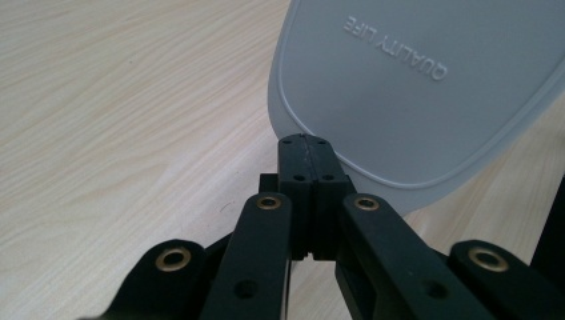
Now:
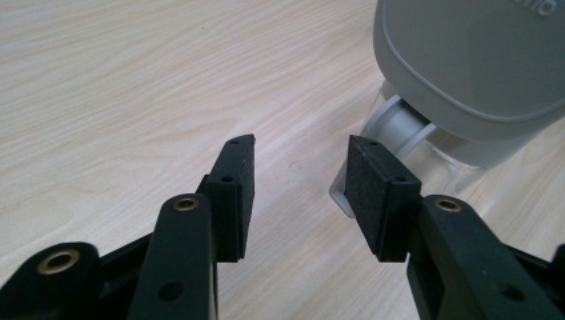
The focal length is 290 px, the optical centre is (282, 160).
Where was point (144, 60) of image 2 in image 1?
[67, 108]
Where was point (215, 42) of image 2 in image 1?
[144, 76]
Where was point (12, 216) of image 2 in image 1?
out of view
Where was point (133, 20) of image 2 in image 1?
[55, 62]
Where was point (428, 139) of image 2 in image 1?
hidden
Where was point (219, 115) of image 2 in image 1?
[147, 161]
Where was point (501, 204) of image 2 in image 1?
[438, 222]
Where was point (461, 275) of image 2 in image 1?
on the gripper
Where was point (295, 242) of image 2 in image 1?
hidden
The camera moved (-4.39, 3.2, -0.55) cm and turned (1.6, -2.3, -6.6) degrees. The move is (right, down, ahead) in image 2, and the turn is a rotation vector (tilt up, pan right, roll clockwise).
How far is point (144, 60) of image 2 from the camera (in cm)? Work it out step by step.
Match in image 1: (67, 108)
Lens distortion: small
Corrected for the turn = (67, 108) rotated by (-1.6, 2.3, 6.6) degrees = (92, 95)
Disparity in x = 92 − 144 = -52 px
Pixels from centre = 92 − 282 = -190 px
Depth = (focal length × move right − pixels from centre × move ahead) / disparity = (290 × (-4.39) − (-190) × (-0.55)) / (-52) = (-1273.1 − 104.5) / (-52) = -1377.6 / (-52) = 26.5 cm
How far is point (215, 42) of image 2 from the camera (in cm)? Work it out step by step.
Match in image 1: (144, 76)
Lens distortion: small
Corrected for the turn = (144, 76) rotated by (-1.6, 2.3, 6.6) degrees = (169, 72)
Disparity in x = 169 − 215 = -46 px
Pixels from centre = 169 − 282 = -113 px
Depth = (focal length × move right − pixels from centre × move ahead) / disparity = (290 × (-4.39) − (-113) × (-0.55)) / (-46) = (-1273.1 − 62.15) / (-46) = -1335.25 / (-46) = 29.0 cm
